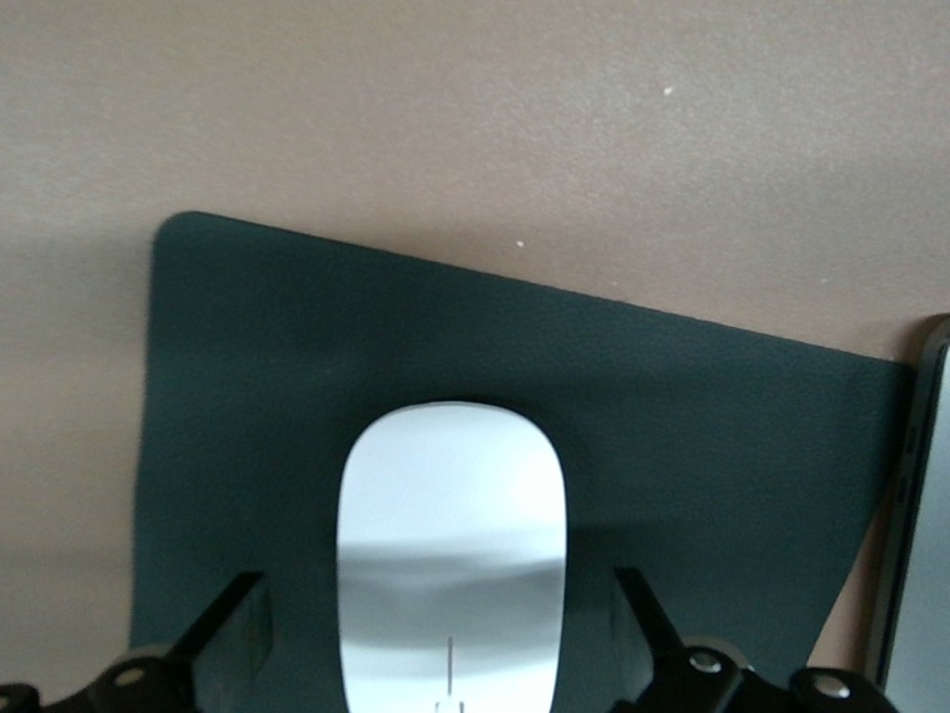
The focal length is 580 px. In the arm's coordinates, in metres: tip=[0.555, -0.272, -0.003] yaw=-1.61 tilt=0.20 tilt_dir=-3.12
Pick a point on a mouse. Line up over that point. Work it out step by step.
Mouse: pixel (451, 557)
Going straight down, the gripper lands at: (443, 580)
Offset right in the picture ≈ 0.003 m
Offset up in the picture ≈ 0.018 m
Picture right, in the arm's axes = (cos(yaw), sin(yaw)) = (cos(-1.61), sin(-1.61)) = (-0.039, -0.999)
Picture up, in the arm's axes = (-sin(yaw), cos(yaw)) = (0.999, -0.039)
Move = offset right × picture right + offset up × picture up = 0.003 × (-0.039, -0.999) + 0.018 × (0.999, -0.039) = (0.018, -0.004) m
Target = tip + move = (0.555, -0.272) + (0.018, -0.004) = (0.573, -0.276) m
Length of the move = √(0.018² + (-0.004)²) = 0.018 m
Lined up before moving (within 0.02 m)? 0.018 < 0.02, so yes
